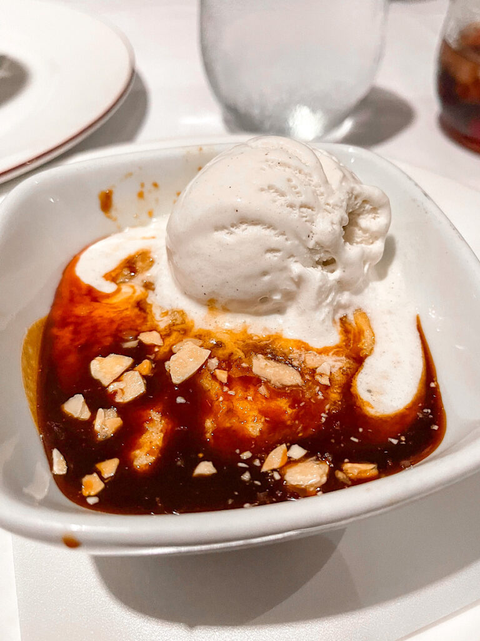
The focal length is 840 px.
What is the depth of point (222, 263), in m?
0.219
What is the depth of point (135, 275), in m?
0.236
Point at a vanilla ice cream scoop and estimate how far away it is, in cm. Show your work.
Location: (274, 229)
Edge pixels: (166, 242), (389, 215)
Size in pixels = sqrt((389 - 166)^2 + (242 - 215)^2) = 225 px
True size ≈ 5.9 cm
Depth = focal length * true size / size in pixels = 840 * 5.9 / 225 = 22.0 cm
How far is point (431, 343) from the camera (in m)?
0.218
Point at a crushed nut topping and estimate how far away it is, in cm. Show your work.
Location: (275, 372)
Edge pixels: (251, 362), (302, 382)
Size in pixels = sqrt((302 - 251)^2 + (382 - 362)^2) = 55 px
True size ≈ 1.4 cm
Depth = focal length * true size / size in pixels = 840 * 1.4 / 55 = 21.4 cm
